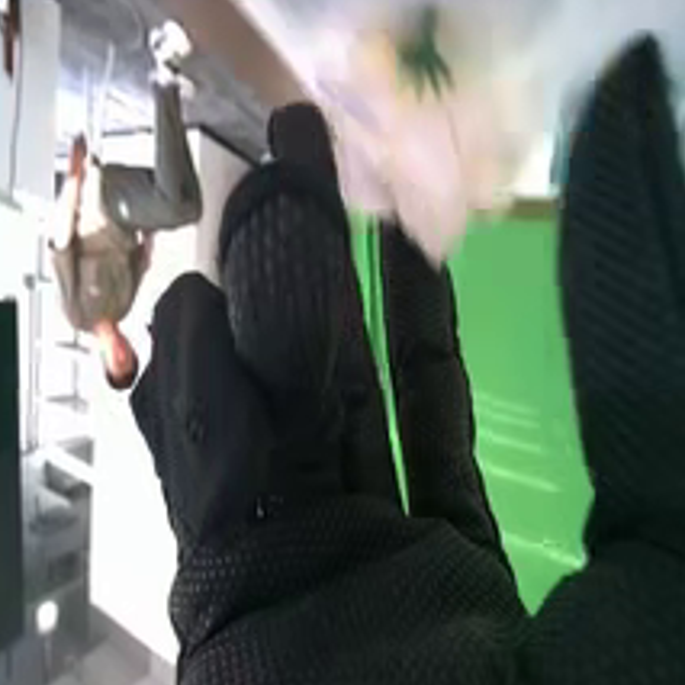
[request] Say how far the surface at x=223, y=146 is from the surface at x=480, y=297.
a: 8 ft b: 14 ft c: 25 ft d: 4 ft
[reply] a
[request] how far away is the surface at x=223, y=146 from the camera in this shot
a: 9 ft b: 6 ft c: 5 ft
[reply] a
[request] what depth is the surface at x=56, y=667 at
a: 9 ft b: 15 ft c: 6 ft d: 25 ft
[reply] a
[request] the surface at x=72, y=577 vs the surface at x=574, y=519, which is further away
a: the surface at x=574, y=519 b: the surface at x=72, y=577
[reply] b
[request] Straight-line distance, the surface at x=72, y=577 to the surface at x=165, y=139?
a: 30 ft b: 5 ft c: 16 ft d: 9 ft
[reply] d
